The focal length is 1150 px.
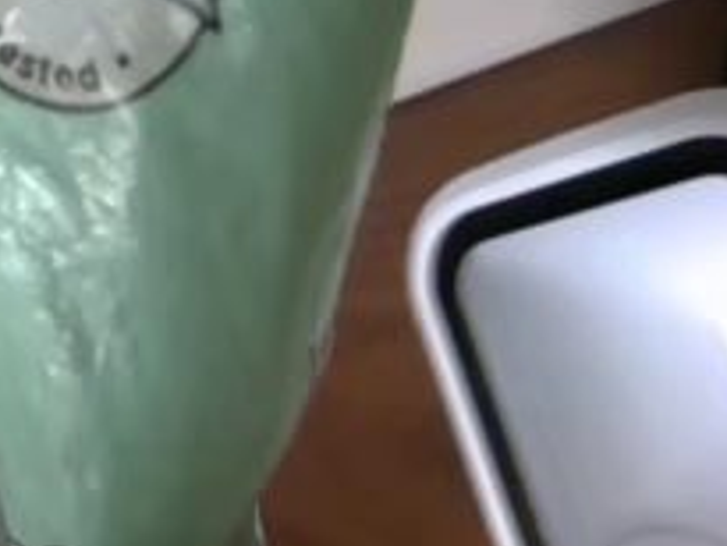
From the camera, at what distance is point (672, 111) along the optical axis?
0.204 meters

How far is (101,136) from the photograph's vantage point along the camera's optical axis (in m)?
0.068

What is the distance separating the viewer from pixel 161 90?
68 mm

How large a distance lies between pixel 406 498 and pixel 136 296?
286mm

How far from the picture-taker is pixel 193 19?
2.67 inches

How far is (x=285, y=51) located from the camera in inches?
2.76

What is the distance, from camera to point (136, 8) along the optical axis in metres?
0.067

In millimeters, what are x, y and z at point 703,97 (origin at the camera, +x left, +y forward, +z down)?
(-52, 201, -28)

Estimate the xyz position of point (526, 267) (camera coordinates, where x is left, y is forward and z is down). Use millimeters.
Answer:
(-27, 220, -1)

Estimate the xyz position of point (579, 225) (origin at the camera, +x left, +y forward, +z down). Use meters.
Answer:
(-0.035, 0.213, -0.009)

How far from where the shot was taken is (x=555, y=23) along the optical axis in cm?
30.8

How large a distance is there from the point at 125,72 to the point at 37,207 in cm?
1.0

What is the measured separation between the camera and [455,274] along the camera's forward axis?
229mm

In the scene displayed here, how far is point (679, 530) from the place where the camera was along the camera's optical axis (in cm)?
21.8
